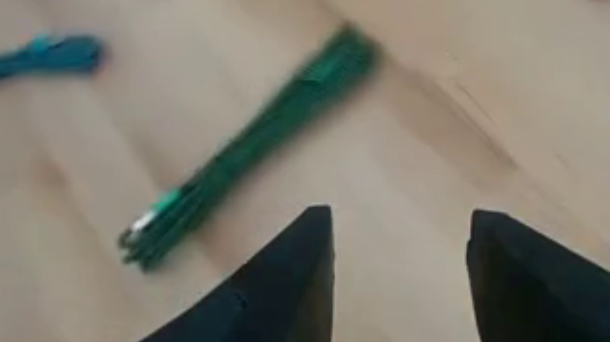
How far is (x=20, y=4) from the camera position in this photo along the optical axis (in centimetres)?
46.1

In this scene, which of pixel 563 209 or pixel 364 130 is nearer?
pixel 563 209

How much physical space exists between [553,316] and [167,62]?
0.336m

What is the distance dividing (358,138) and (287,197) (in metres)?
0.046

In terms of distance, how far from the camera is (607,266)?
24.0cm

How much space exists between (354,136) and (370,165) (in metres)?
0.018

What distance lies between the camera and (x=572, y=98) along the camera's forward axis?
0.263 meters

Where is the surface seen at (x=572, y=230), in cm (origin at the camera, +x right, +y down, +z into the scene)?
(11.0, 2.4, 24.9)

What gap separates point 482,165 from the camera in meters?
0.273

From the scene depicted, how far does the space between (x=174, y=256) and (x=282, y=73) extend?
4.40 inches

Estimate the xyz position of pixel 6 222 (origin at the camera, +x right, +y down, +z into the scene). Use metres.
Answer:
(-0.183, 0.031, 0.399)

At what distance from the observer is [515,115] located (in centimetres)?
27.2

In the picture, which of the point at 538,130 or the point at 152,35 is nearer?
the point at 538,130

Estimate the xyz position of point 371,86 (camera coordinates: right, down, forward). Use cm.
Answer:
(3.4, -4.2, 30.8)

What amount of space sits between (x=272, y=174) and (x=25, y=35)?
0.242 m

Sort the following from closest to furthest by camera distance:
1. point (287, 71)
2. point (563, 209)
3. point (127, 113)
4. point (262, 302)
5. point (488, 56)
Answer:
point (262, 302) < point (563, 209) < point (488, 56) < point (287, 71) < point (127, 113)

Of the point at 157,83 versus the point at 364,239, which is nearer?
the point at 364,239

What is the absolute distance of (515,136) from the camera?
0.885 ft

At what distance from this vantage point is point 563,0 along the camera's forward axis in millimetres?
277

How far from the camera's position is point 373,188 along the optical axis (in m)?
0.293

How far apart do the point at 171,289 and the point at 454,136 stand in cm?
16.3

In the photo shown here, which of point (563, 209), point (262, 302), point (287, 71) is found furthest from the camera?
point (287, 71)

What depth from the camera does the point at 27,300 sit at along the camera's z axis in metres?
0.371
